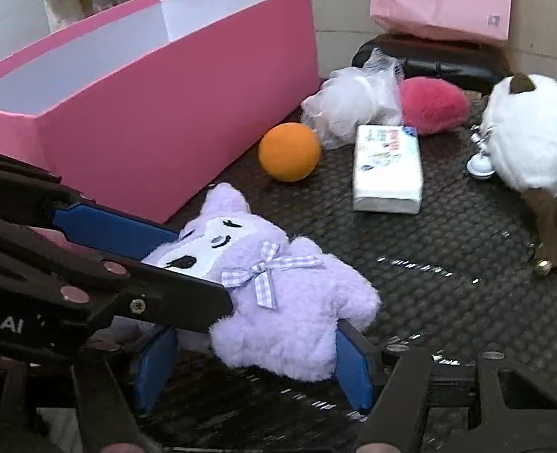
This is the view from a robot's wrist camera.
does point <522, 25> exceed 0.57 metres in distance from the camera Yes
